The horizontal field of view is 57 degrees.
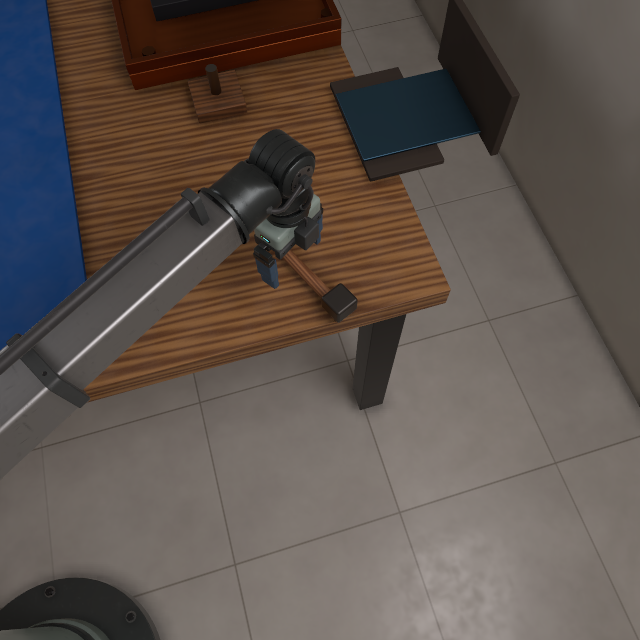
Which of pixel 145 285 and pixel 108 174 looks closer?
pixel 145 285

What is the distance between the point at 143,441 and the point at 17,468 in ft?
1.14

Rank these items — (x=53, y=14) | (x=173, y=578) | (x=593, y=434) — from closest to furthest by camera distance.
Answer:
(x=53, y=14), (x=173, y=578), (x=593, y=434)

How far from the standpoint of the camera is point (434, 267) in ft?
3.39

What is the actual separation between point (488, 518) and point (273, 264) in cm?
105.6

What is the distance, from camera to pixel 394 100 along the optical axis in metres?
1.18

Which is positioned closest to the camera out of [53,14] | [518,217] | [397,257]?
[397,257]

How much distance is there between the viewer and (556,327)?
179.0cm

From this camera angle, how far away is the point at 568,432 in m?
1.65

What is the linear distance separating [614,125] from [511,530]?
106.3 centimetres

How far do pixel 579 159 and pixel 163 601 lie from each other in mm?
1614

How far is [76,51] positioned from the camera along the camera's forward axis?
128.0 centimetres

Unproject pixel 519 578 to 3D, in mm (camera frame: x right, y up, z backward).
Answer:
(505, -654, -1491)

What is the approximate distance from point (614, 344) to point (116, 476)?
1463 mm

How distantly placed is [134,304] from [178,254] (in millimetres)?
74

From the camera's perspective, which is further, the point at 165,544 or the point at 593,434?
the point at 593,434

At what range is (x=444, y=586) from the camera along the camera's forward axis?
1486 mm

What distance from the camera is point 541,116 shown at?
176.7 cm

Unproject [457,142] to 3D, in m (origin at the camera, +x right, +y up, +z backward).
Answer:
(0.492, 0.635, -2.109)

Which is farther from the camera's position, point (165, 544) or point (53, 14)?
point (165, 544)

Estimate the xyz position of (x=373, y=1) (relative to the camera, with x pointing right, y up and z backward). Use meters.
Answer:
(0.222, 1.319, -2.441)

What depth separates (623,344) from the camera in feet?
5.49

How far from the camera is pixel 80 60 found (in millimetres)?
1268
